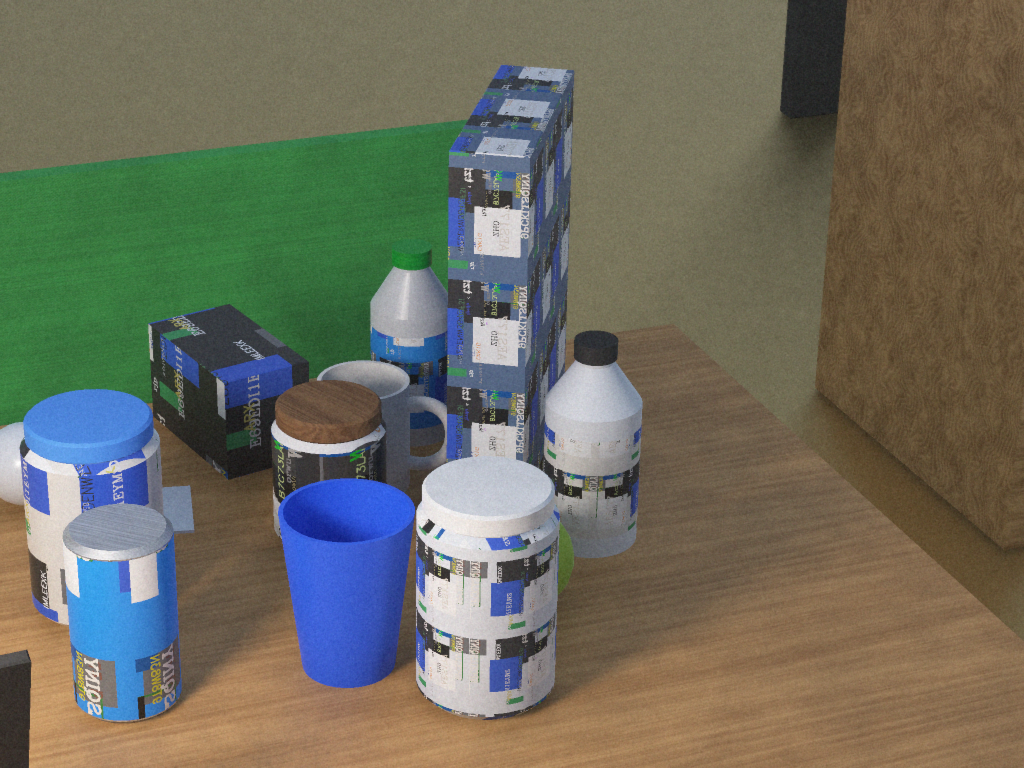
| the can at (122,612) or the bottle at (414,331) nearer camera | can |
| extra camera distance the point at (485,390) compared to the point at (17,757) (feet) | 1.3 |
| foreground pick, the point at (344,355) vs the box at (508,263) | box at (508,263) |
| camera depth of the point at (336,521) (feet) | 4.9 |
| the point at (506,279) camera depth (feet) | 5.0 |
| 3D distance between the box at (508,263) and the can at (122,612) (feet) | 1.1 |
| more distant of the point at (261,462) / the point at (319,659) | point at (261,462) |
